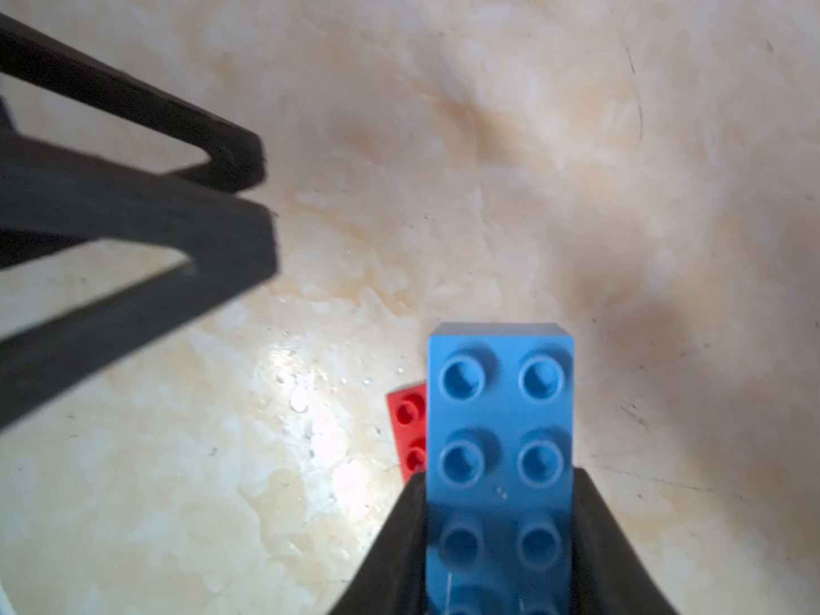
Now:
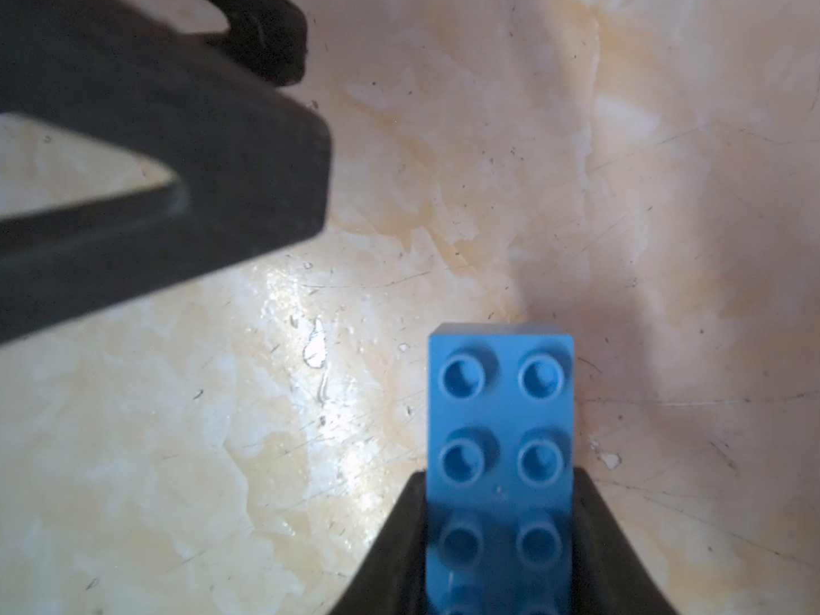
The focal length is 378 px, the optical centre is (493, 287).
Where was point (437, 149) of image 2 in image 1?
[370, 227]
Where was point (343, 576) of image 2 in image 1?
[345, 581]
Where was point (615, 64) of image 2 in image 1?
[489, 139]
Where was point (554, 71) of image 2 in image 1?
[446, 154]
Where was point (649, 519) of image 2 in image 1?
hidden
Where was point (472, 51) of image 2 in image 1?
[384, 152]
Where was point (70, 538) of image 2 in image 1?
[121, 595]
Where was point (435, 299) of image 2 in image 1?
[385, 338]
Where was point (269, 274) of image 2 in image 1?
[256, 346]
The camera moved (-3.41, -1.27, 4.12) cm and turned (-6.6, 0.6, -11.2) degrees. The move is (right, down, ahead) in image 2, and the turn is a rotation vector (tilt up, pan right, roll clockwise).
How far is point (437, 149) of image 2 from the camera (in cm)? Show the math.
Match in image 1: (370, 227)
Lens distortion: small, but non-square pixels can throw off triangulation
Depth by eye ≈ 14.2 cm
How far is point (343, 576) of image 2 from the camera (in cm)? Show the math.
Match in image 1: (345, 581)
Lens distortion: small, but non-square pixels can throw off triangulation
Depth by eye ≈ 14.4 cm
